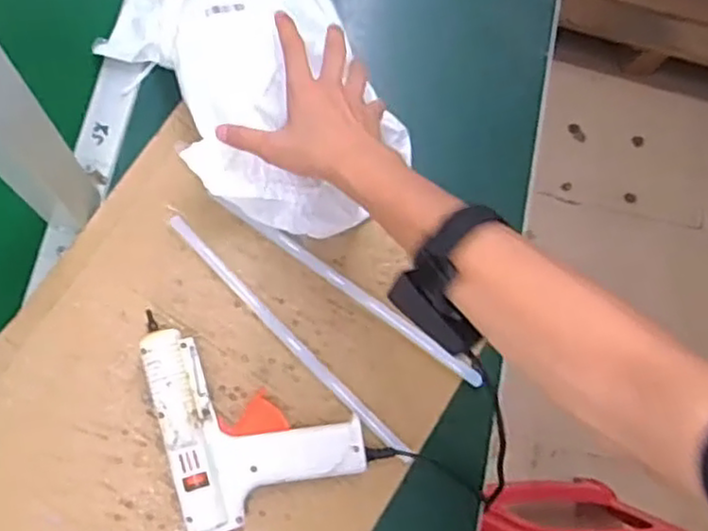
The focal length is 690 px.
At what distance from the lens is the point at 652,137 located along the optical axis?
148.3cm

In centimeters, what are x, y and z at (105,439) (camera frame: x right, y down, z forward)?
(-21.9, 15.2, 58.0)

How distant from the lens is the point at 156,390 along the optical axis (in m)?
0.56

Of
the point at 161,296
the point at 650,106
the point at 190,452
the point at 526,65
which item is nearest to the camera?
the point at 190,452

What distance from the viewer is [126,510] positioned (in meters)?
0.57

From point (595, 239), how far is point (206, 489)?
3.997ft

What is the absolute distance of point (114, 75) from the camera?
658 millimetres

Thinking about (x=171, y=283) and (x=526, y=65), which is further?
(x=526, y=65)

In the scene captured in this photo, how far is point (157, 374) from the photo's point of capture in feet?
1.84

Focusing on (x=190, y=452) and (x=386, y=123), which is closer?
(x=190, y=452)

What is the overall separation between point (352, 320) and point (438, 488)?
16.0 centimetres

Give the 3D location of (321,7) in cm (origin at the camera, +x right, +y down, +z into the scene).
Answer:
(-3.6, -25.7, 68.3)

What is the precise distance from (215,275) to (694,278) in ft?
4.13

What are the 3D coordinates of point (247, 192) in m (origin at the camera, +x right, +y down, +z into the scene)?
(-0.096, -0.064, 0.590)

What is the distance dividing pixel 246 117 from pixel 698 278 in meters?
1.26

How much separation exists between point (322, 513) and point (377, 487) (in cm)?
5.2

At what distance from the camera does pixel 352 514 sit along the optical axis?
0.60 m

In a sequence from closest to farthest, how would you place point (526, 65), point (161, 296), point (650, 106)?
point (161, 296), point (526, 65), point (650, 106)

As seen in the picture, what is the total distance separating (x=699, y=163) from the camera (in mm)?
1472

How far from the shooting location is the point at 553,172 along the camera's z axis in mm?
1528

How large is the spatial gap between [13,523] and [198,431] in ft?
0.57

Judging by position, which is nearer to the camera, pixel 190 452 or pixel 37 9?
pixel 190 452

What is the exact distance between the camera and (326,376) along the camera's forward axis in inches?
24.25
